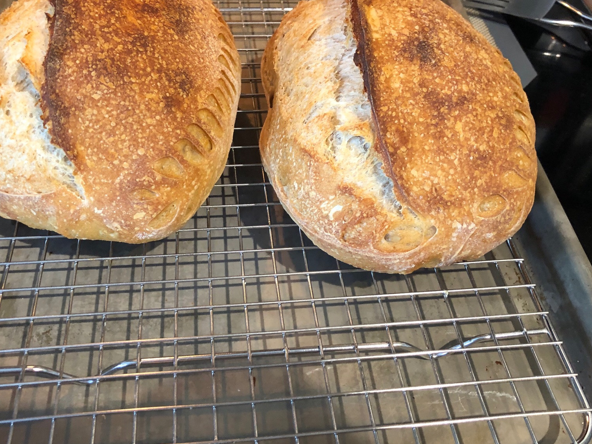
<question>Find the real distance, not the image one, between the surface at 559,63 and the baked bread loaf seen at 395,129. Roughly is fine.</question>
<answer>Approximately 28 cm</answer>
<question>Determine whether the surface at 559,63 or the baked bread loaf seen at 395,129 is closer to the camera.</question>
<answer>The baked bread loaf seen at 395,129</answer>
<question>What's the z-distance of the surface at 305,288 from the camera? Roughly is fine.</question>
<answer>Approximately 36 cm</answer>
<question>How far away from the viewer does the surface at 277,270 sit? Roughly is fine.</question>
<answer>Approximately 36 cm</answer>
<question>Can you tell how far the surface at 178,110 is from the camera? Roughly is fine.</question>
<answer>Approximately 33 cm</answer>
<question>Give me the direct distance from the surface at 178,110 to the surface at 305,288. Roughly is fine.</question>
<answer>Approximately 14 cm</answer>
